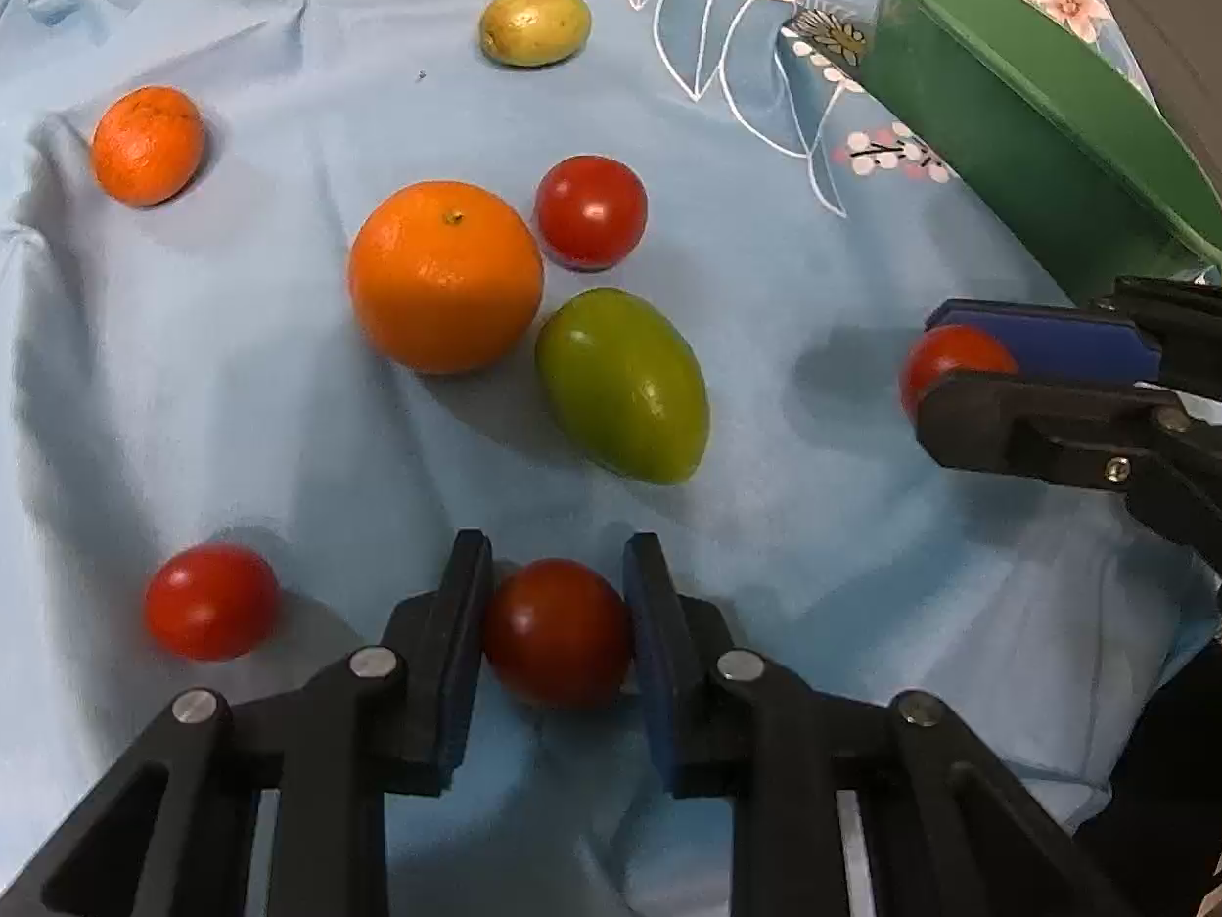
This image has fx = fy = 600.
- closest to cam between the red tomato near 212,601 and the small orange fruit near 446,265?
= red tomato
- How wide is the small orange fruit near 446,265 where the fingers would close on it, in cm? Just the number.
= 4.3
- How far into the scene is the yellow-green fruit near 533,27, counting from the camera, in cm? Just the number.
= 19.4
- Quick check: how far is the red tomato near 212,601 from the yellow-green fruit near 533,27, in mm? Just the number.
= 211
